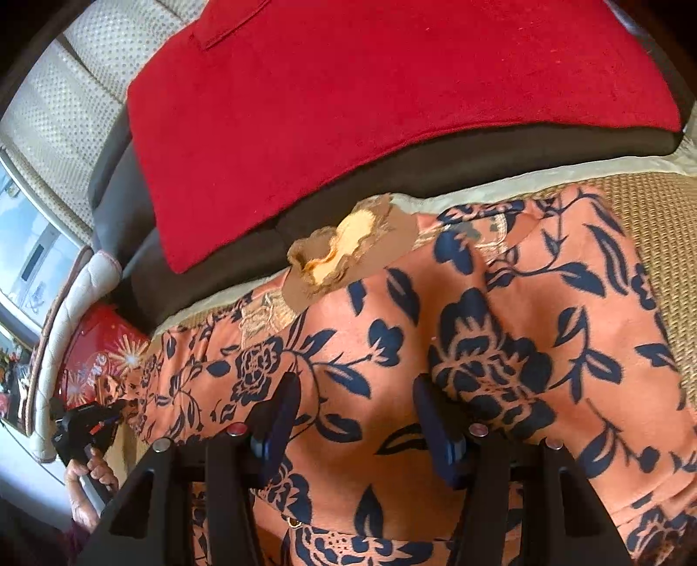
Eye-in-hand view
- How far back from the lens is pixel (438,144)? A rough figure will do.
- 23 cm
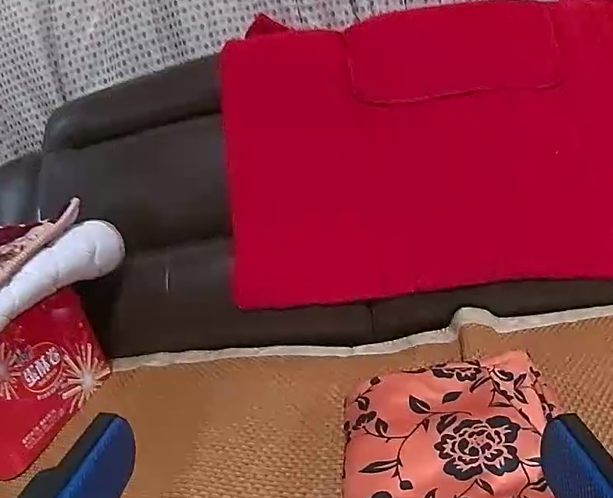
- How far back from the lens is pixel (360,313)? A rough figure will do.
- 77 cm
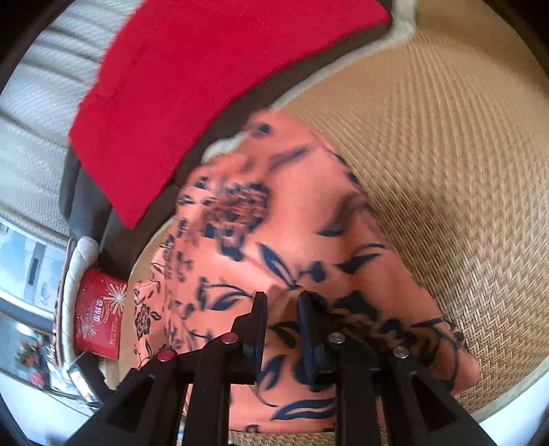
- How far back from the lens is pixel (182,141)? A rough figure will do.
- 34 cm
